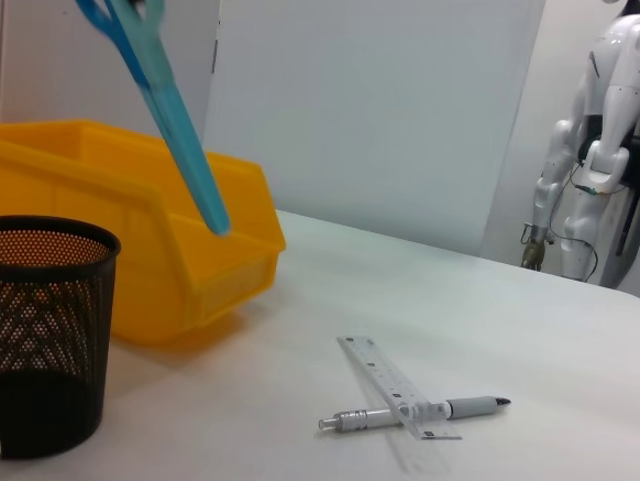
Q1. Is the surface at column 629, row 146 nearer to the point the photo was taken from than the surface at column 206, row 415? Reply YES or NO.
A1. NO.

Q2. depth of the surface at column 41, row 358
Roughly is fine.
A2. 0.33 metres.

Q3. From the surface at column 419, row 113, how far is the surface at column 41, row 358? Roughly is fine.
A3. 0.63 metres.

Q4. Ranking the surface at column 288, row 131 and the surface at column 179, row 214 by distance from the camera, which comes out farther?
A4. The surface at column 288, row 131.

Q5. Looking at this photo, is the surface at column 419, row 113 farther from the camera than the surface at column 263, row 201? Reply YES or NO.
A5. YES.

